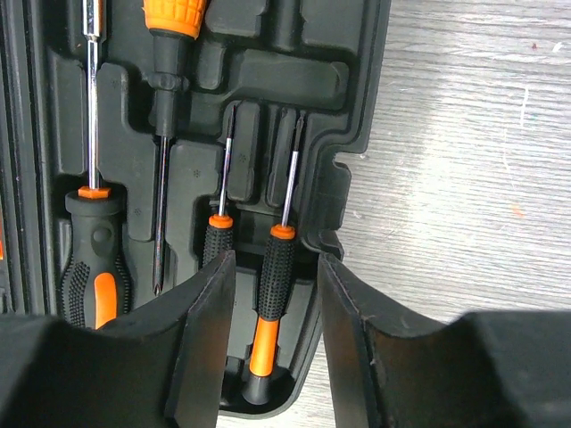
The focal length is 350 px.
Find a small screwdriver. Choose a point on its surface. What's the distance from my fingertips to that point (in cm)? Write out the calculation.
Where the fingertips would meet: pixel (275, 260), depth ~ 14.9 cm
Small screwdriver: pixel (274, 289), depth ~ 16.5 cm
Forward = object depth - fingertip depth = 16.5 - 14.9 = 1.6 cm
Right of the fingertips ~ -0.1 cm
Down from the fingertips ~ 1.6 cm
Straight-line distance = sqrt(forward**2 + right**2 + down**2) = sqrt(1.6**2 + (-0.1)**2 + 1.6**2) = 2.3 cm
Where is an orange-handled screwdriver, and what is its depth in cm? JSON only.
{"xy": [173, 21], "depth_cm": 13.6}
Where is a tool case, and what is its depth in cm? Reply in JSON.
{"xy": [277, 60], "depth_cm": 15.3}
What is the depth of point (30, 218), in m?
0.167
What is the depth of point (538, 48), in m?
0.148
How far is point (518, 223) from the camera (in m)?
0.170
